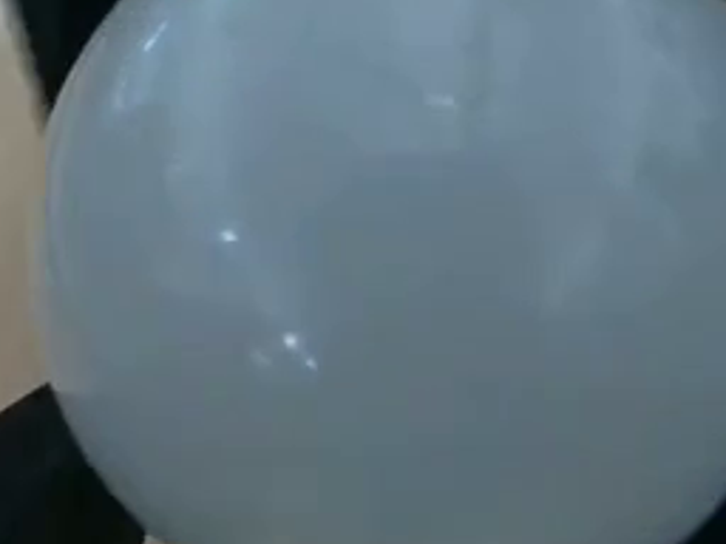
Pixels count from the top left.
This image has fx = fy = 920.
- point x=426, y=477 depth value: 63 mm
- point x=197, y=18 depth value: 68 mm
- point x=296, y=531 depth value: 65 mm
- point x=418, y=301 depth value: 62 mm
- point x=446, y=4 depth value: 65 mm
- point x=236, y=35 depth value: 66 mm
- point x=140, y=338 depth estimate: 65 mm
